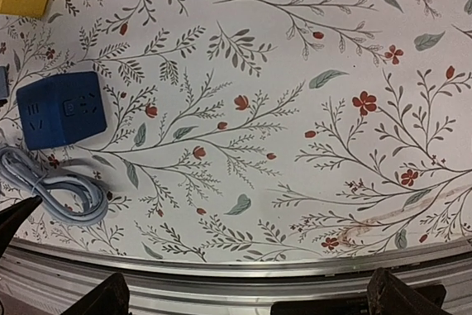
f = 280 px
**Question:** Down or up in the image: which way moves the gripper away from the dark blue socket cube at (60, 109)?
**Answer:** down

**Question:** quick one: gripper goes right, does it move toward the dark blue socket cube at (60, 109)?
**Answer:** no

